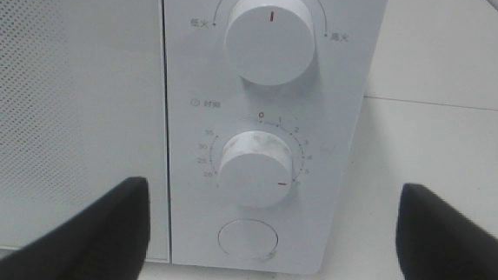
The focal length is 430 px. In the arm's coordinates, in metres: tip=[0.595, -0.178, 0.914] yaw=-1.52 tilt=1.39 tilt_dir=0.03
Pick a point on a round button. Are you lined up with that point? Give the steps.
Round button: at (249, 239)
Where the gripper would land if lowered vertically: below the picture
Gap right in the picture ~ -0.001 m
Gap up in the picture ~ 0.088 m
Picture right, in the arm's axes = (cos(yaw), sin(yaw)) = (cos(-1.52), sin(-1.52)) = (0.051, -0.999)
Picture up, in the arm's axes = (-sin(yaw), cos(yaw)) = (0.999, 0.051)
Move = gap right * picture right + gap up * picture up = -0.001 * (0.051, -0.999) + 0.088 * (0.999, 0.051) = (0.088, 0.005) m
Target = tip + move = (0.595, -0.178) + (0.088, 0.005) = (0.683, -0.173) m
Distance to move = sqrt(0.088**2 + 0.005**2) = 0.088 m
Lined up (within 0.02 m)? 0.088 >= 0.02, so no
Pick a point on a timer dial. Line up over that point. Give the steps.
Timer dial: at (256, 169)
Where the gripper would land if lowered vertically: below the picture
Gap right in the picture ~ -0.003 m
Gap up in the picture ~ 0.070 m
Picture right, in the arm's axes = (cos(yaw), sin(yaw)) = (cos(-1.52), sin(-1.52)) = (0.051, -0.999)
Picture up, in the arm's axes = (-sin(yaw), cos(yaw)) = (0.999, 0.051)
Move = gap right * picture right + gap up * picture up = -0.003 * (0.051, -0.999) + 0.070 * (0.999, 0.051) = (0.070, 0.007) m
Target = tip + move = (0.595, -0.178) + (0.070, 0.007) = (0.665, -0.171) m
Distance to move = sqrt(0.070**2 + 0.007**2) = 0.070 m
Already lined up (within 0.02 m)? 0.070 >= 0.02, so no
